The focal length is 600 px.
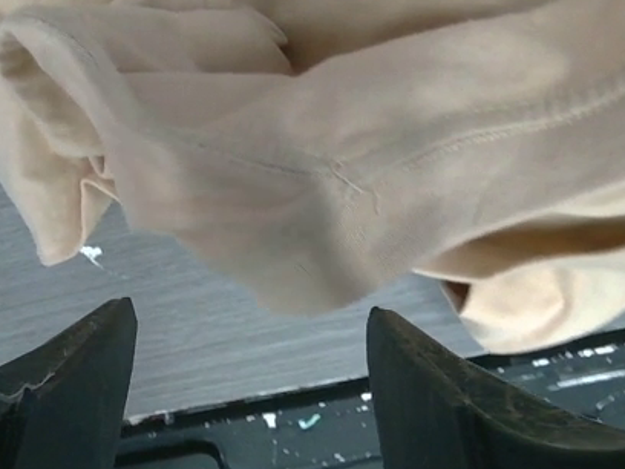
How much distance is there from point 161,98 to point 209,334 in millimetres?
186

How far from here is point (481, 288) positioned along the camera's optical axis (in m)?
0.240

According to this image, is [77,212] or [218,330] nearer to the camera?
[77,212]

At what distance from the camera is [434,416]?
0.308 ft

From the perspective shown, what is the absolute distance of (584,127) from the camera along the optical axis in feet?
0.499

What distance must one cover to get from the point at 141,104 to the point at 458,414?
8.7cm

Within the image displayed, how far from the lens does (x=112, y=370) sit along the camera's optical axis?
123 millimetres

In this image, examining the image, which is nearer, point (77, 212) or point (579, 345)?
point (77, 212)

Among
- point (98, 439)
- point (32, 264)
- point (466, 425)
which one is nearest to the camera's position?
point (466, 425)

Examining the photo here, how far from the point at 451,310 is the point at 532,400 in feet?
0.701

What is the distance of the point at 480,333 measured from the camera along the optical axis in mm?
265

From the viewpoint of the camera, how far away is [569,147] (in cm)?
15.1

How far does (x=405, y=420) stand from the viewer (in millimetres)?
110

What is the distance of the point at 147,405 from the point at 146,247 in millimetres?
94

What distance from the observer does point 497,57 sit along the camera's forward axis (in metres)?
0.159

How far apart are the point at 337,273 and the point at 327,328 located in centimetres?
17.1

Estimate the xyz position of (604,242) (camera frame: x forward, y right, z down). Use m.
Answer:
(0.202, 0.094, 0.003)

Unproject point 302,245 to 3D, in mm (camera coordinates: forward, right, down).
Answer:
(131, -2, 3)

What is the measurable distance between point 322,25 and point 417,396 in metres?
0.137

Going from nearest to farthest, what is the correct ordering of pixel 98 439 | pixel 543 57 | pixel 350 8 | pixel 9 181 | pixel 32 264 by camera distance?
1. pixel 98 439
2. pixel 543 57
3. pixel 350 8
4. pixel 9 181
5. pixel 32 264

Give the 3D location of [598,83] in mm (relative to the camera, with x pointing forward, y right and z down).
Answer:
(155, 70, -37)

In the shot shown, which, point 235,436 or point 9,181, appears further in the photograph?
point 235,436

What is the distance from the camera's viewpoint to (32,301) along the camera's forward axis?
28.3cm
